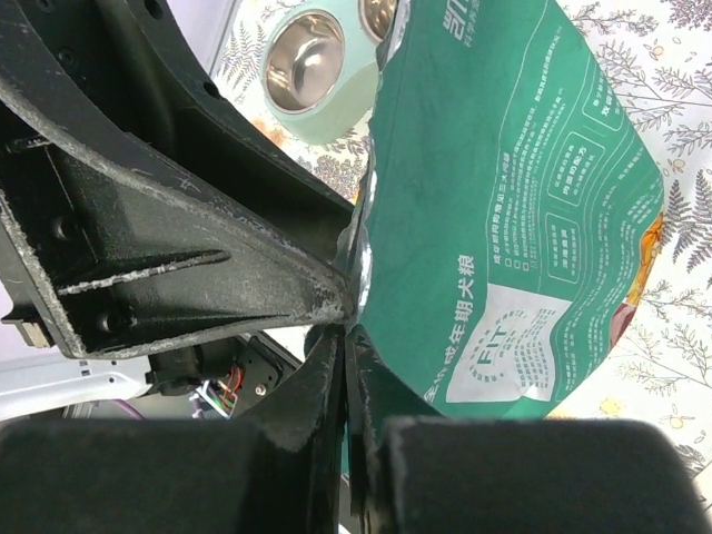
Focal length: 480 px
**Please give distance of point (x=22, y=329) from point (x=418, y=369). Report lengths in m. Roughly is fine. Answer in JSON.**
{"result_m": 0.13}

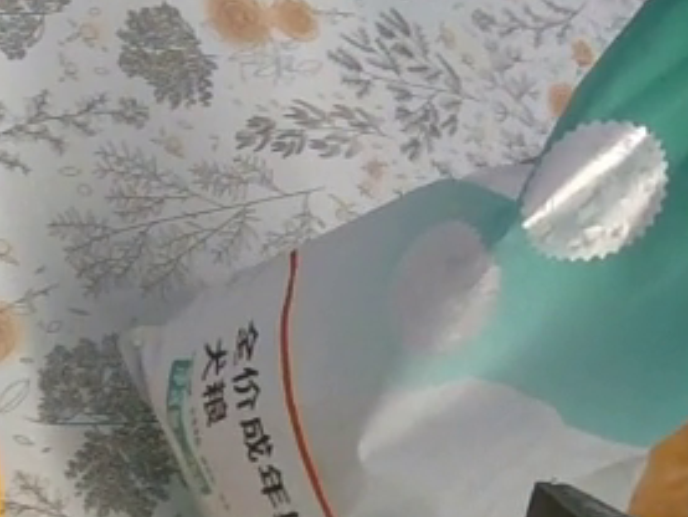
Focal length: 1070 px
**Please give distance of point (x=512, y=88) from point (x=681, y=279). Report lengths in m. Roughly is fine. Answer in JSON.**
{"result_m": 0.45}

